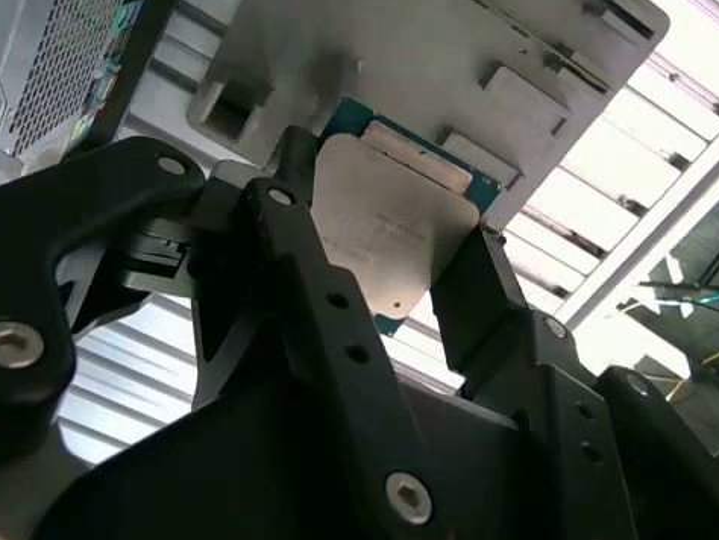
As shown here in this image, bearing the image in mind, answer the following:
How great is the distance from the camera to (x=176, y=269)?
10.8 centimetres

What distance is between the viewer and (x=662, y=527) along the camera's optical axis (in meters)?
0.10

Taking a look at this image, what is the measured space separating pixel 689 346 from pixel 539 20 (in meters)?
1.40

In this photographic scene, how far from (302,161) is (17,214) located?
0.07 metres

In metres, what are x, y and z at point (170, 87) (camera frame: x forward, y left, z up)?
(0.361, 0.116, 0.113)

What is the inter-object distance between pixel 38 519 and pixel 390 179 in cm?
10.3

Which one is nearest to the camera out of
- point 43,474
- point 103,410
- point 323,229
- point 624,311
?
point 43,474

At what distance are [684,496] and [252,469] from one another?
72mm

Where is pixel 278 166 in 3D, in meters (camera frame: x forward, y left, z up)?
(0.138, 0.019, 0.024)

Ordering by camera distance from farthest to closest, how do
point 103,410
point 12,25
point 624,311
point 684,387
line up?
point 684,387 → point 624,311 → point 103,410 → point 12,25

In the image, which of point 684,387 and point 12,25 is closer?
point 12,25

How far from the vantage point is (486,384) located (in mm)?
123

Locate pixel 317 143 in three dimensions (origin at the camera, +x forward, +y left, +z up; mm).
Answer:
(145, 10, 31)

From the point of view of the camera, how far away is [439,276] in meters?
0.16

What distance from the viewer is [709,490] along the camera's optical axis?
0.317 feet

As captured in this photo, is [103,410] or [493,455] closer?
[493,455]

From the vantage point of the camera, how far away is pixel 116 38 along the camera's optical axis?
12.18 inches

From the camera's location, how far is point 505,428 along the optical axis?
0.10 metres

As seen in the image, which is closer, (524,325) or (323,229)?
(524,325)

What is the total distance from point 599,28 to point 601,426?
12.29 inches

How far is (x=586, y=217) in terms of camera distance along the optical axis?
0.41m

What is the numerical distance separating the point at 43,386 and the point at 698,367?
5.569 feet

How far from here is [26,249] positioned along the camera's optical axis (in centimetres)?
7.5
